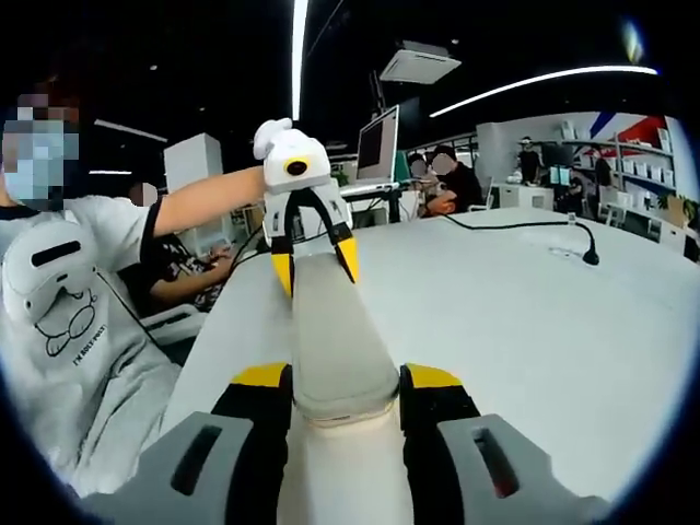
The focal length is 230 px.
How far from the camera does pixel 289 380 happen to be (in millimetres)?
94

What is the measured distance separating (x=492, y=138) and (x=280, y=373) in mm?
6316

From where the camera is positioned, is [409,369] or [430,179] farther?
[430,179]

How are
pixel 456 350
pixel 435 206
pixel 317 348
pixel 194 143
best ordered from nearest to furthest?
pixel 317 348, pixel 456 350, pixel 435 206, pixel 194 143

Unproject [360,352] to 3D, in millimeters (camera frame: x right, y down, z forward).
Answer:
(8, 52, 124)

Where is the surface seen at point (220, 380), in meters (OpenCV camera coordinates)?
(-0.108, 0.101, 0.156)

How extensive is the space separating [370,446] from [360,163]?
36.26 inches

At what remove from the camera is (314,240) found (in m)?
0.610

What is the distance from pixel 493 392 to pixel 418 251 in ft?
1.061

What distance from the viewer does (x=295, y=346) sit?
135mm

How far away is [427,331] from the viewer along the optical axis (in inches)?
7.61

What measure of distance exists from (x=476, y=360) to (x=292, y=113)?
204.02 inches

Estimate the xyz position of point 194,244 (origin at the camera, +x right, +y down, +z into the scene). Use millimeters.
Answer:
(-1845, -210, 2339)

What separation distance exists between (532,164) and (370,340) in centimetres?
493.0

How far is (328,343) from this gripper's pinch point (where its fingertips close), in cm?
2.4

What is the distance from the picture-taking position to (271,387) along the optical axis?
0.268ft

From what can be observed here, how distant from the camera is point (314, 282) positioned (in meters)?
0.223

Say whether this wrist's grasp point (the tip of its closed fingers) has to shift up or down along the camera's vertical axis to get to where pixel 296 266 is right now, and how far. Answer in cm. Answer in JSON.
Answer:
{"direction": "up", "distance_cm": 5.0}

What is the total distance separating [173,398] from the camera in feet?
0.415

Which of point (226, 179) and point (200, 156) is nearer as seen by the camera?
point (226, 179)

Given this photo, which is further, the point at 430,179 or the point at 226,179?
the point at 430,179

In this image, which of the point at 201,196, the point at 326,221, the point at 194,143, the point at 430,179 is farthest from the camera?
the point at 194,143

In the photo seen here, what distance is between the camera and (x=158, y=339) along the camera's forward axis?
35.3 cm

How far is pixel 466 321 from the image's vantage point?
7.72 inches

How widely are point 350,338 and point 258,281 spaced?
27.5cm

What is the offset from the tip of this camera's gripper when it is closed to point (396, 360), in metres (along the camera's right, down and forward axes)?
(0.027, 0.022, 0.039)

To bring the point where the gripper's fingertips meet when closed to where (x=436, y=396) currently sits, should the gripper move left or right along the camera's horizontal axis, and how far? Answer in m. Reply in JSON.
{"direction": "right", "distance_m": 0.024}
